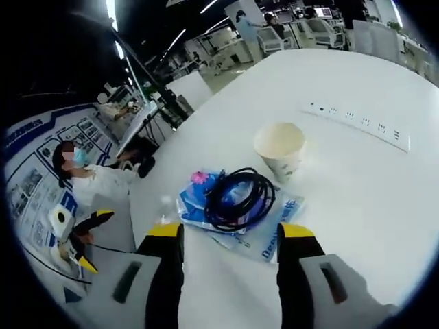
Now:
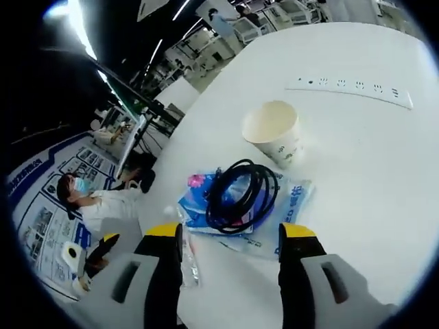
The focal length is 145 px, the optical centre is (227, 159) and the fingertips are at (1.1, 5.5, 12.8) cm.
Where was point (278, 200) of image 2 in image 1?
[272, 210]
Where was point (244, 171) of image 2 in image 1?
[247, 178]
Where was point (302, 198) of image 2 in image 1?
[294, 211]
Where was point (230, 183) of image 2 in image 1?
[231, 186]
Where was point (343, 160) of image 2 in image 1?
[336, 186]
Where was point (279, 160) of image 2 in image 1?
[280, 175]
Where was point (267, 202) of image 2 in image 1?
[263, 209]
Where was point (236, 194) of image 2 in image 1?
[236, 197]
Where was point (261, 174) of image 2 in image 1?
[263, 184]
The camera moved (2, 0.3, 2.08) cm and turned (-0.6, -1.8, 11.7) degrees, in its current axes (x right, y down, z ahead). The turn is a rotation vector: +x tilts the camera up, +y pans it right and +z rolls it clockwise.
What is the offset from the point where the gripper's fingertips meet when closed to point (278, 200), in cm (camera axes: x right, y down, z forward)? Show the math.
Match in image 1: (272, 210)
Lens distortion: small
Without the rotation = (272, 210) rotated by (0.6, 1.8, -11.7) degrees = (286, 198)
Shift in x = 286 - 278 = 8 px, too small to triangulate
Estimated depth ≈ 18.0 cm
Right of the camera ≈ 6.8 cm
Down from the camera ≈ 5.5 cm
Offset = (right, down, depth) - fingertips = (6.8, 5.5, 18.0) - (1.1, 5.5, 12.8) = (5.7, 0.0, 5.2) cm
Between the fingers? no
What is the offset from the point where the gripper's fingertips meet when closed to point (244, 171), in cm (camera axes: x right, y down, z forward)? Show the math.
Match in image 1: (247, 178)
Lens distortion: small
Without the rotation = (247, 178) rotated by (0.6, 1.8, -11.7) degrees = (255, 172)
Shift in x = 255 - 244 = 11 px
Pixels from centre = 255 - 227 = 28 px
Depth = (focal length · move right - pixels from centre · move ahead) / shift = (145 · 2 - 28 · 2.08) / 11 = (290 - 58.24) / 11 = 231.76 / 11 = 21.1 cm
Right of the camera = (x - centre x) · depth / focal length = (244 - 227) · 21.1 / 145 = 2.5 cm
Down from the camera = (y - centre y) · depth / focal length = (171 - 159) · 21.1 / 145 = 1.7 cm
Offset = (right, down, depth) - fingertips = (2.5, 1.7, 21.1) - (1.1, 5.5, 12.8) = (1.4, -3.8, 8.3) cm
Between the fingers? no
